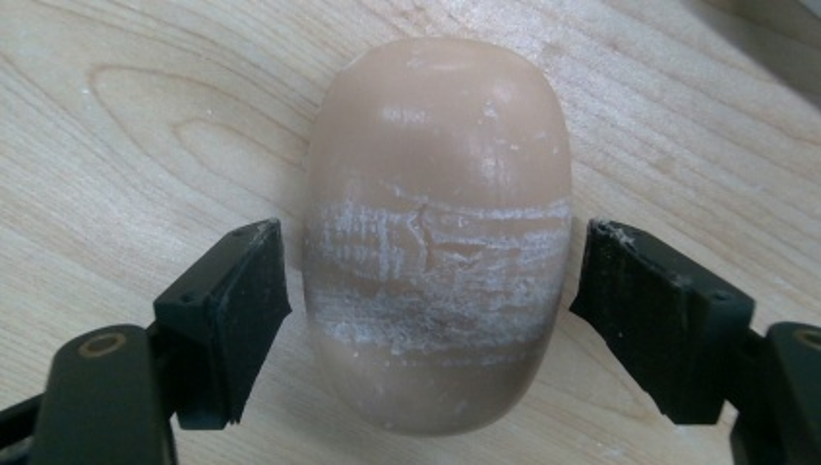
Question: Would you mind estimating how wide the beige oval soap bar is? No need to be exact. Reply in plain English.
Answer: Roughly 5 centimeters.

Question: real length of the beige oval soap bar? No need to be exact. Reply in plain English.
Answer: It comes to about 8 centimeters.

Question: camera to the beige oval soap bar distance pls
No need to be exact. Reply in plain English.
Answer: I'd say 7 centimeters.

